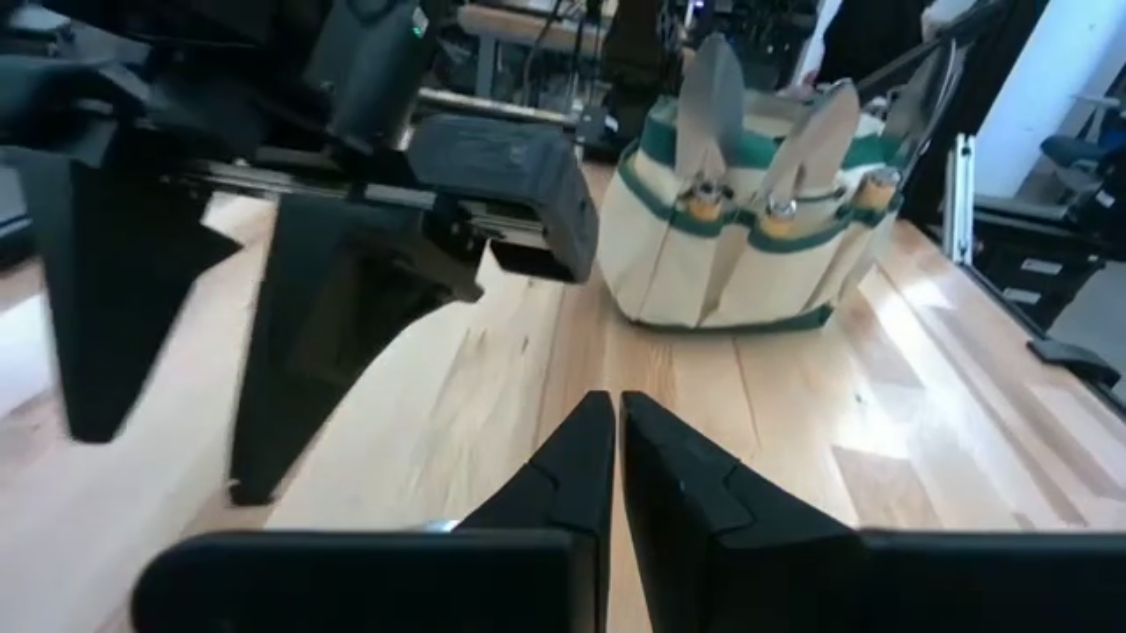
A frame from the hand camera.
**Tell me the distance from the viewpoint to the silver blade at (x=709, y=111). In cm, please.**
About 30.0cm.

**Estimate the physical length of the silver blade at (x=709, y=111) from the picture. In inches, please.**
About 2.9in.

